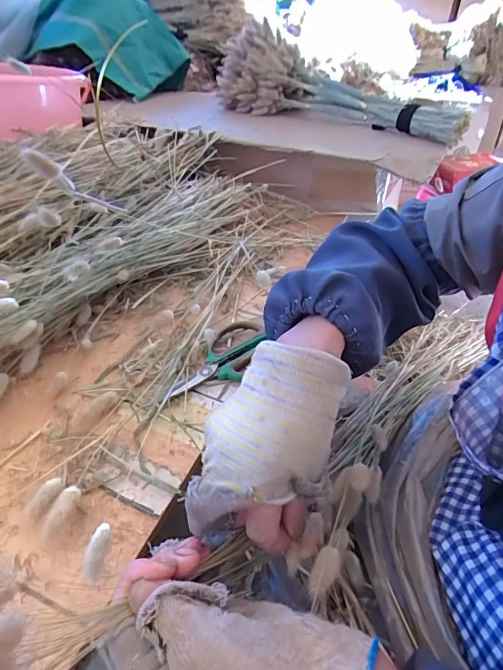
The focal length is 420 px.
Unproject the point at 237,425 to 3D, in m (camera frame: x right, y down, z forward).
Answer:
(-0.009, 0.057, 0.263)

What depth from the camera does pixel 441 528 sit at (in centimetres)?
29.3

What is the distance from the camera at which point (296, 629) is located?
0.684 feet

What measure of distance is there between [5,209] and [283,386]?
47.0cm

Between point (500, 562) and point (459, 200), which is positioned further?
point (459, 200)

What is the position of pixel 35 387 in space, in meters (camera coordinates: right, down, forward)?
(-0.208, 0.050, 0.401)

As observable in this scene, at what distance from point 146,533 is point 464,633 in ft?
0.706

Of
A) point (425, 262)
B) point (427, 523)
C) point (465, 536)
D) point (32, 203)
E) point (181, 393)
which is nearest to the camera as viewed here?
point (465, 536)

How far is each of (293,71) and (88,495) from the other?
3.563ft

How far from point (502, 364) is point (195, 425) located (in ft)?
0.829

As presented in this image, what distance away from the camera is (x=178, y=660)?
19.1cm

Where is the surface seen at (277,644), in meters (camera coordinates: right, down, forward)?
(0.012, 0.145, 0.195)

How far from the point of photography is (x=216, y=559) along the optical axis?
0.855 feet

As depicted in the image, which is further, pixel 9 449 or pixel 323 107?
pixel 323 107

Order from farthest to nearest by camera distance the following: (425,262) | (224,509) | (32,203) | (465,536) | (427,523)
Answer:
(32,203)
(425,262)
(427,523)
(465,536)
(224,509)

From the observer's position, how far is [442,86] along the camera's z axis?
93.22 inches

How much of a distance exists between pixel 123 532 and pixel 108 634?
9.5cm

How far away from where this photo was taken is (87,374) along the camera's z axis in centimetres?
42.0

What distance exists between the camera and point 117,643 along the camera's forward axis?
20.7cm

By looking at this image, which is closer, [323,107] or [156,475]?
[156,475]

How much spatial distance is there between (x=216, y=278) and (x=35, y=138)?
0.356 metres

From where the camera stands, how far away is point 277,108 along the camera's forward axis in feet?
3.444

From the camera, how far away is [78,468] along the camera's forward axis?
33.9cm
